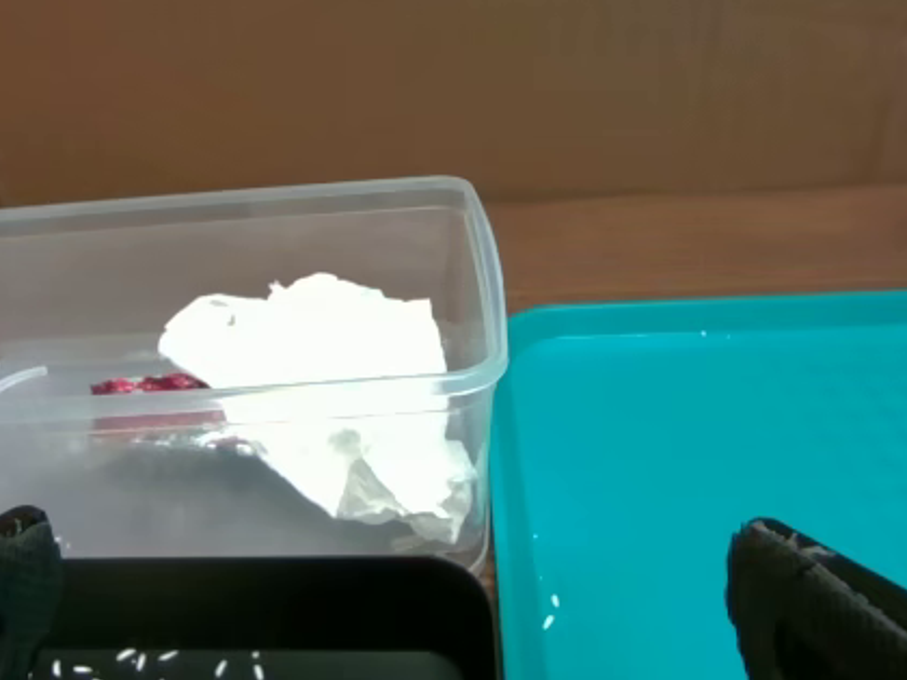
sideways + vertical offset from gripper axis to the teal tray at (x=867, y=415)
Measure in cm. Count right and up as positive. 23.3, -13.2
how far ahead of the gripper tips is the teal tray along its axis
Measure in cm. 21.4
